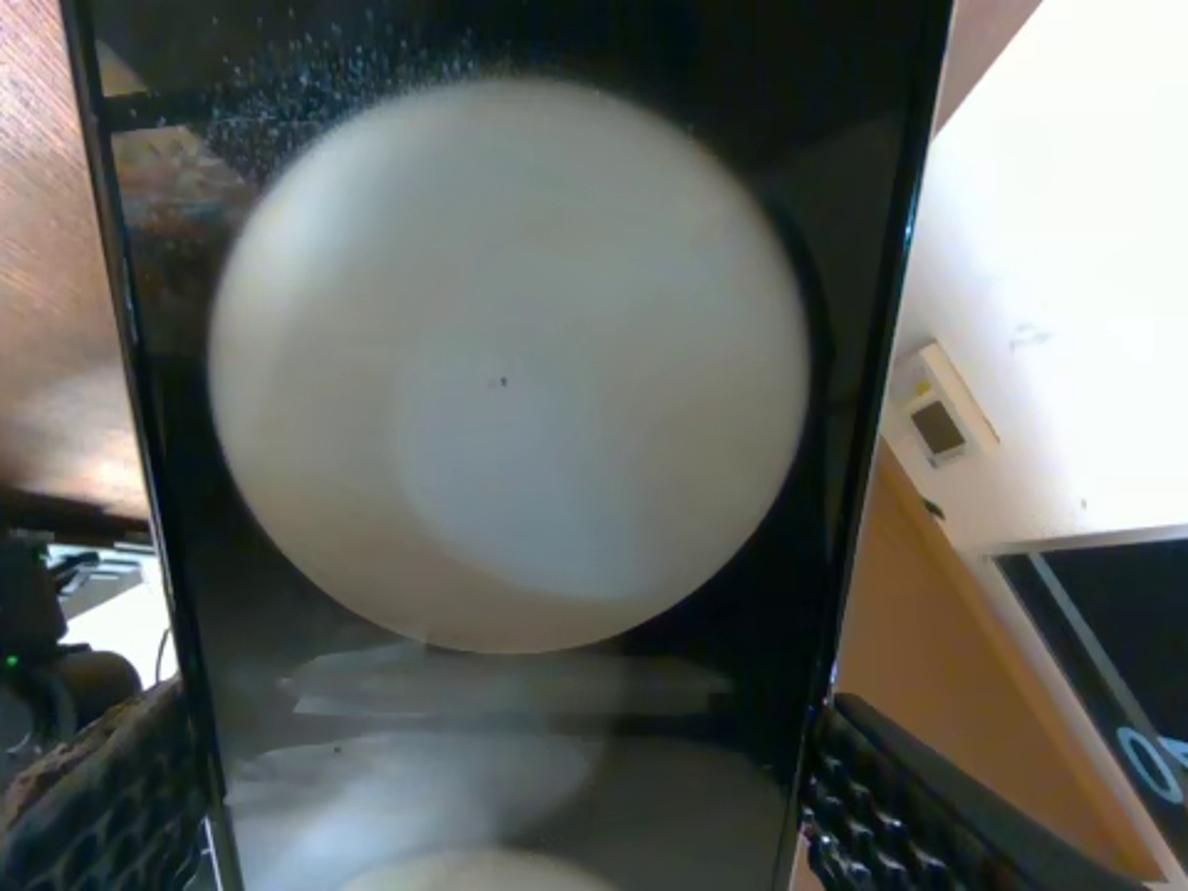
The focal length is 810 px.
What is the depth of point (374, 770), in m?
0.093
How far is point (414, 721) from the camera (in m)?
0.090
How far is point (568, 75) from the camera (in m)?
0.067
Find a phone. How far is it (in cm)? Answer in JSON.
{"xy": [506, 231], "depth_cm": 7.1}
